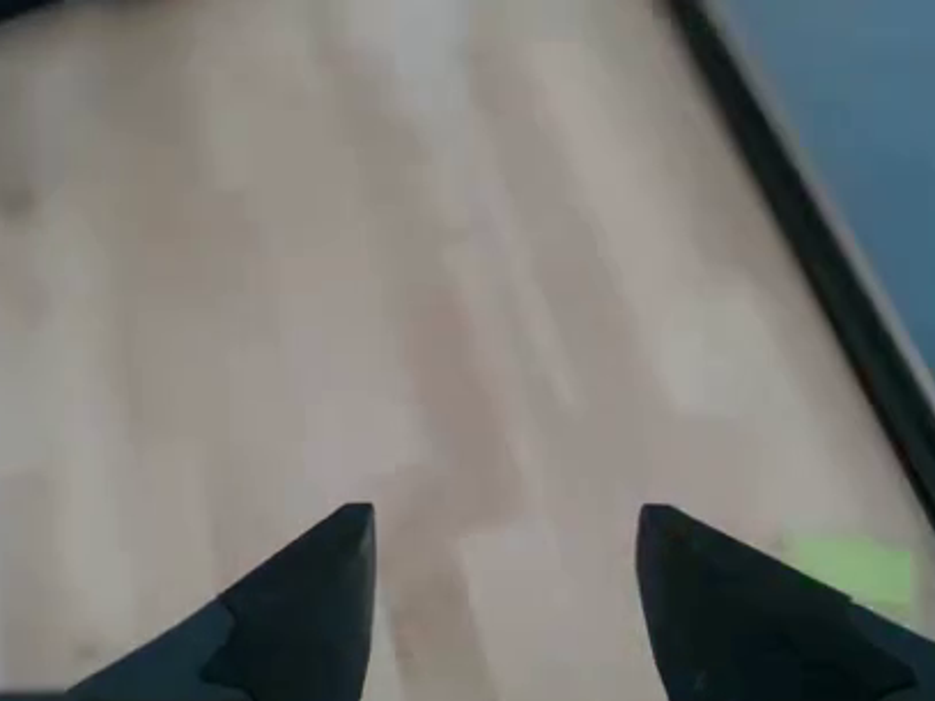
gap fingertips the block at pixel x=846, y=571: 348 millimeters
